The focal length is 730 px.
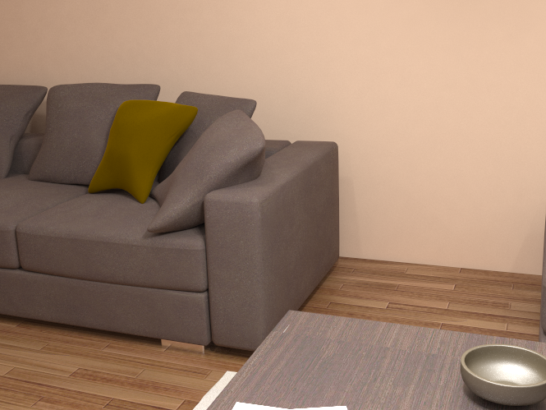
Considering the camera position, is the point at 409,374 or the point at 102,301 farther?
the point at 102,301

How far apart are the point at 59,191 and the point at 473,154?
7.55ft

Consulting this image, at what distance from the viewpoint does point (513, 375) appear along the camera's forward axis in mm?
1905

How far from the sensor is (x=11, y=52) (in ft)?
16.2

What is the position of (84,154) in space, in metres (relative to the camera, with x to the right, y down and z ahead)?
(-1.06, -0.29, 4.06)

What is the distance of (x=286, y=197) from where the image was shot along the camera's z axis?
3.29 metres

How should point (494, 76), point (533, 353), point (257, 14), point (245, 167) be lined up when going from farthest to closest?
point (257, 14) > point (494, 76) > point (245, 167) > point (533, 353)

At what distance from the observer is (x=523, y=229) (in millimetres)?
4082

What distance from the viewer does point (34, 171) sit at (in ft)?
14.0

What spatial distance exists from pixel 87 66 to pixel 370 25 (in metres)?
1.90

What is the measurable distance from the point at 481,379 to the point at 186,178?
1.74m

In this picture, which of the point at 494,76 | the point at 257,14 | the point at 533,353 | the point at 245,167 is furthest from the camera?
the point at 257,14

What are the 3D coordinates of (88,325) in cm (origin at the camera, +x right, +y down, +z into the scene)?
(-89, 58, 346)

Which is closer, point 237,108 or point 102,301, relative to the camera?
point 102,301

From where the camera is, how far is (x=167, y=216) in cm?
312

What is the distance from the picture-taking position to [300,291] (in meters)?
3.57

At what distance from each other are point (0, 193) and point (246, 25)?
1.72 meters

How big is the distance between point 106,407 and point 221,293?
67 centimetres

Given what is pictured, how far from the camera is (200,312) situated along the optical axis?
3.21 meters

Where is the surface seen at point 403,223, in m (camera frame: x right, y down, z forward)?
(0.76, 0.10, 4.30)

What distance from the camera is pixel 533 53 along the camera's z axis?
3828mm

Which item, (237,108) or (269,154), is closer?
(237,108)

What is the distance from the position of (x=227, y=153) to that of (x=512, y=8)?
1.76 metres
